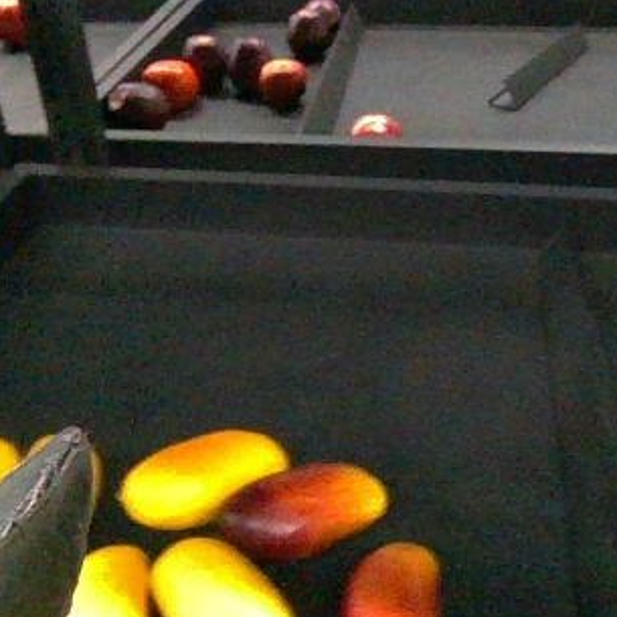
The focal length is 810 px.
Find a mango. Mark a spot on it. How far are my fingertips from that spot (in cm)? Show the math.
Where the fingertips would meet: pixel (417, 463), depth: about 10.0 cm
Mango: pixel (177, 490), depth: about 56.4 cm
Ahead = object depth - fingertip depth = 56.4 - 10.0 = 46.4 cm
Right of the fingertips: about -13.2 cm
Down from the fingertips: about 12.3 cm
Total distance = sqrt(ahead^2 + right^2 + down^2) = sqrt(46.4^2 + (-13.2)^2 + 12.3^2) = 49.8 cm
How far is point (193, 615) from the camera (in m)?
0.477
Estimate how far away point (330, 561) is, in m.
0.558
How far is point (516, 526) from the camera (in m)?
0.588
